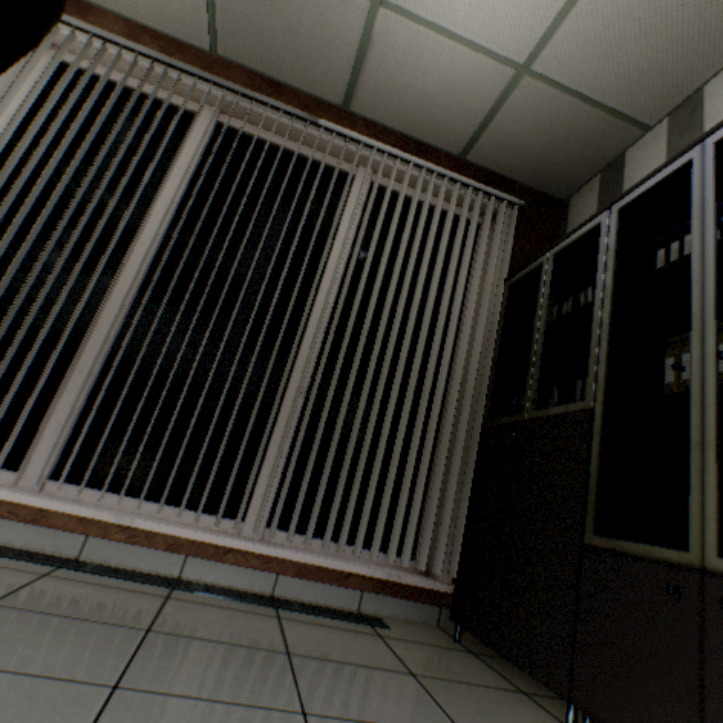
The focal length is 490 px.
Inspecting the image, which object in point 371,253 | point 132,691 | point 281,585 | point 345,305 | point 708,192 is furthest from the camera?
point 345,305

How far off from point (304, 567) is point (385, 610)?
542 millimetres

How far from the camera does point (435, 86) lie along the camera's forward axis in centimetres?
319

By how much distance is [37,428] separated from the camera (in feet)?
9.90

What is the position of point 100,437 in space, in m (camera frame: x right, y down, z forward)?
(-1.50, 0.42, 3.07)

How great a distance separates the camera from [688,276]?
6.05 feet

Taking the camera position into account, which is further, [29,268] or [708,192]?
[29,268]

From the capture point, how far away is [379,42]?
299 cm

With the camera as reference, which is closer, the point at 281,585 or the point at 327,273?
the point at 281,585

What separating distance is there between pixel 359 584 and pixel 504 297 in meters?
2.01

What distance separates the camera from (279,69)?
346cm

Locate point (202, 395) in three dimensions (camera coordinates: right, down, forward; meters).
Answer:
(-0.88, 0.18, 2.92)

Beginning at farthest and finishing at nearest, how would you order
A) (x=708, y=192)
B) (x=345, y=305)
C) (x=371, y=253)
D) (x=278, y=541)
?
(x=345, y=305) > (x=371, y=253) > (x=278, y=541) > (x=708, y=192)

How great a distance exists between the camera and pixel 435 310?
12.2 feet

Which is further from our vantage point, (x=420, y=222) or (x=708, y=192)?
(x=420, y=222)

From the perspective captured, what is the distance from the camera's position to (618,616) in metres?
1.65

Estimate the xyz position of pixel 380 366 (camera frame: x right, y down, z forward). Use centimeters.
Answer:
(15, 2, 353)

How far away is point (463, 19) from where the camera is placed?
2.67 m

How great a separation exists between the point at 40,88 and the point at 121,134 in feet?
1.60

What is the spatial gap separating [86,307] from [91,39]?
5.90ft

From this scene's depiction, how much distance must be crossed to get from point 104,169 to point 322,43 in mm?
1694

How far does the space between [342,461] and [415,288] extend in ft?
4.21

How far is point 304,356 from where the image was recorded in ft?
11.0
